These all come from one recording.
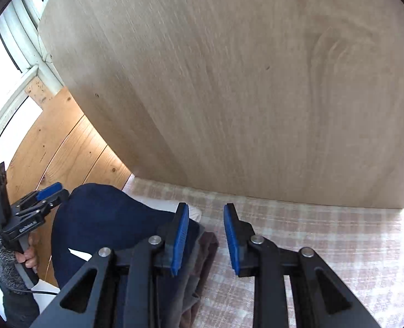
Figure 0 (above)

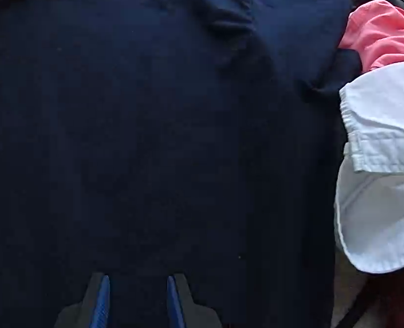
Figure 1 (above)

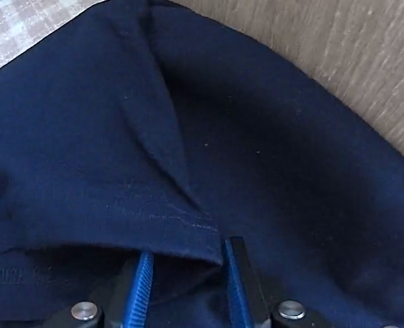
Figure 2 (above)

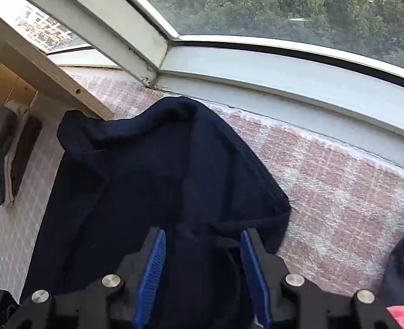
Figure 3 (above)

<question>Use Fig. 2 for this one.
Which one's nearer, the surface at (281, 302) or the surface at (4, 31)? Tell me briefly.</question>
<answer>The surface at (281, 302) is in front.</answer>
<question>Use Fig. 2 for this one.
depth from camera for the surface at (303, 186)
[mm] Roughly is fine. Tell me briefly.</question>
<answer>Around 121 mm.</answer>
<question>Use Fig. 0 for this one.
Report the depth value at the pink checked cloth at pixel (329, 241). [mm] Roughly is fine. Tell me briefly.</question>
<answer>Estimated at 152 mm.</answer>
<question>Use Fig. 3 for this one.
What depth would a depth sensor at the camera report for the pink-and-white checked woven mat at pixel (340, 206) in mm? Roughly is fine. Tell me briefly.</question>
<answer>It's 162 mm away.</answer>
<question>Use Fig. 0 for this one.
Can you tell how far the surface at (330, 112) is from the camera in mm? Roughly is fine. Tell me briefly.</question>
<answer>The surface at (330, 112) sits about 86 mm away.</answer>
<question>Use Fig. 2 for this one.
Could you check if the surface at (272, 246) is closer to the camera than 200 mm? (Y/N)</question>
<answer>Y.</answer>
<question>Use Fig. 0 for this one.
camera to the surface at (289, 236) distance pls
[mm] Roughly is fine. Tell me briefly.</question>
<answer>183 mm from the camera.</answer>
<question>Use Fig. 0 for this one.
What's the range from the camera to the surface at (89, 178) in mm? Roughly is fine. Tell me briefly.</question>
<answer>309 mm or so.</answer>
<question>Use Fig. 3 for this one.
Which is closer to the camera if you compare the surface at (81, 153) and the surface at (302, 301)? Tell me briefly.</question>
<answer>Closer: the surface at (302, 301)</answer>
